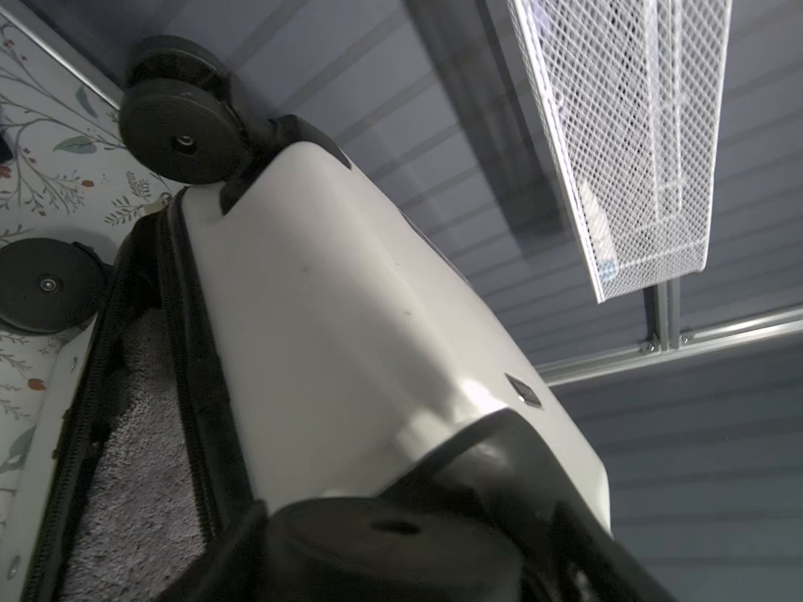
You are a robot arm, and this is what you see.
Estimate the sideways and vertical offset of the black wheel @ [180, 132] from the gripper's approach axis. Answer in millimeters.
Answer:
Go 119 millimeters left and 85 millimeters up.
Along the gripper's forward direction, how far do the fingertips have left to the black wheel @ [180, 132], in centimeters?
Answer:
Approx. 14.8 centimeters.
